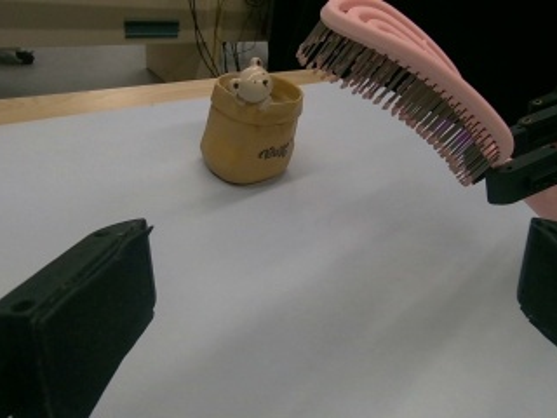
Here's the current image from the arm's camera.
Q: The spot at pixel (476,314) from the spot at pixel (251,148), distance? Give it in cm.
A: That's roughly 21.4 cm.
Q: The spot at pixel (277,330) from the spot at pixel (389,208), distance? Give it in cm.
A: That's roughly 18.2 cm.
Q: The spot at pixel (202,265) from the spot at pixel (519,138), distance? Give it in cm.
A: That's roughly 21.7 cm.
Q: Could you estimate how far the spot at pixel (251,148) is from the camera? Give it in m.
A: Roughly 0.315 m from the viewpoint.
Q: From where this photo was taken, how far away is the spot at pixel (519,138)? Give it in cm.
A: The spot at pixel (519,138) sits about 22.3 cm away.
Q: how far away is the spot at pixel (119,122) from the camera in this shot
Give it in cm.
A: I'd estimate 38.5 cm.
